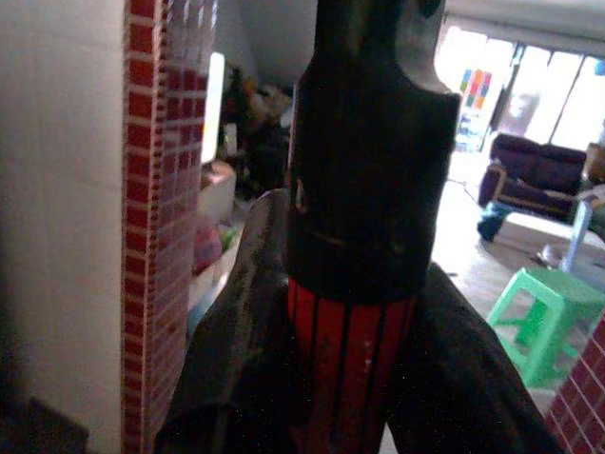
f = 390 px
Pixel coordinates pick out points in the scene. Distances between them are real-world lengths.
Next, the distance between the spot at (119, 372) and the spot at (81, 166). 444 mm
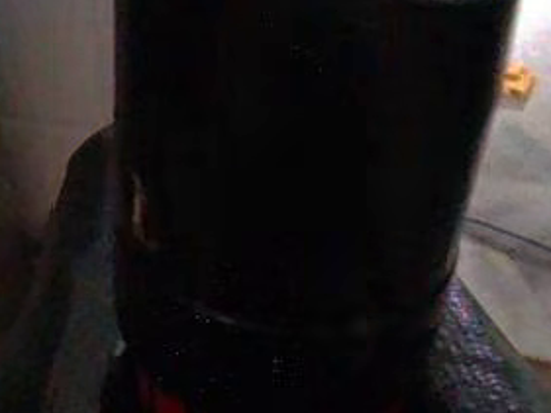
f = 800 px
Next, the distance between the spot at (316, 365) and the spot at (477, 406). 15 mm
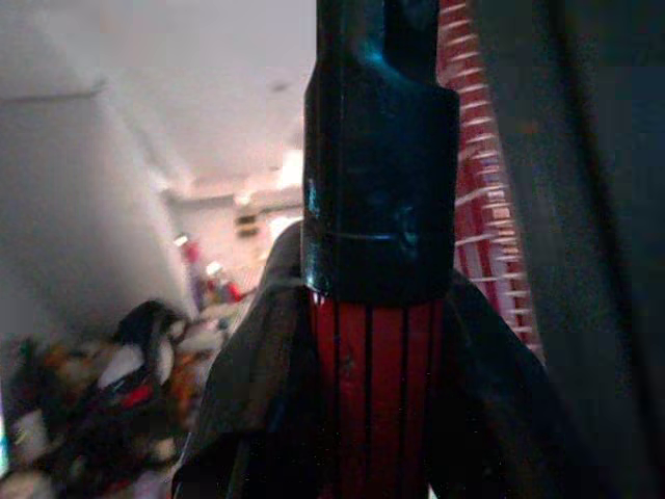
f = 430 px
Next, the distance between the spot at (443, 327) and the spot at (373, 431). 19 mm
